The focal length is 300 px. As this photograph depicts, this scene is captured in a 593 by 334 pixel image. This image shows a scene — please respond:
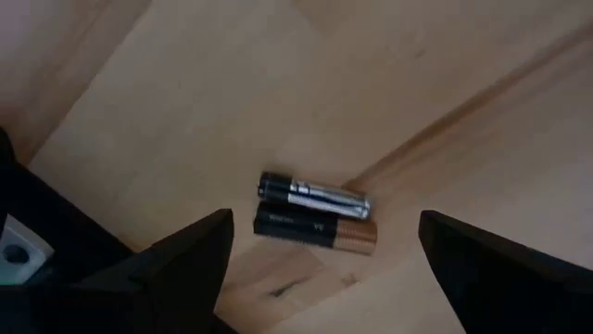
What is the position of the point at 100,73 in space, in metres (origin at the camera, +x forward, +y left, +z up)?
(0.108, 0.072, 0.035)

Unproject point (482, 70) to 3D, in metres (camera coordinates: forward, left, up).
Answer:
(0.098, -0.061, 0.033)

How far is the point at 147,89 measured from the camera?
0.358ft

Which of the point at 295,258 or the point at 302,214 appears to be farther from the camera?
the point at 295,258

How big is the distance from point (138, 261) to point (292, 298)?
10.2 cm

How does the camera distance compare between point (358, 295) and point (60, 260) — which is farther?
point (358, 295)

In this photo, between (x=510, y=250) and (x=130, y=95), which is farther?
(x=130, y=95)

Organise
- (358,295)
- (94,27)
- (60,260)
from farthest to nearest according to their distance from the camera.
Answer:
(358,295), (60,260), (94,27)

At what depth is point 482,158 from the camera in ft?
0.367

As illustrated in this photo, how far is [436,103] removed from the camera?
10.4cm

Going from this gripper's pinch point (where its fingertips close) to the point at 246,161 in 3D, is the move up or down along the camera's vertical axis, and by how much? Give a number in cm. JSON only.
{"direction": "up", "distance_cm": 2.2}

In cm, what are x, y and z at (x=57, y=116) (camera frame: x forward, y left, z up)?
(11.6, 9.4, 2.1)

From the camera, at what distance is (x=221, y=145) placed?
0.384ft

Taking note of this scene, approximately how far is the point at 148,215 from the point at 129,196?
1.2cm

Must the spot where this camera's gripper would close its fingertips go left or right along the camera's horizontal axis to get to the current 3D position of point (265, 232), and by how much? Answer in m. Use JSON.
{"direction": "left", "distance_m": 0.023}

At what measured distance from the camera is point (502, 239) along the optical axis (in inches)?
3.13

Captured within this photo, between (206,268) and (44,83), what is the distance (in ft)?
0.315

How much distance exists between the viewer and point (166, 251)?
0.232 ft

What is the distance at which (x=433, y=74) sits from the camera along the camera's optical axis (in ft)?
0.328

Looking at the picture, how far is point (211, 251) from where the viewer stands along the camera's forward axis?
0.086 metres

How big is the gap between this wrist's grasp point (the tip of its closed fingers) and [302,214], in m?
0.011

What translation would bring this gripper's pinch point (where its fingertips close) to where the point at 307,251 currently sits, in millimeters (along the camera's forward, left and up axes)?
(28, 6, -18)

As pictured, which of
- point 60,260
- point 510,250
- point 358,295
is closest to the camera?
point 510,250

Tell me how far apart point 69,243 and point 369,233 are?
0.410 feet

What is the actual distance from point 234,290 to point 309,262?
4.3 cm

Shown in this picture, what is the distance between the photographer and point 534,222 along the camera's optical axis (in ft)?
0.401
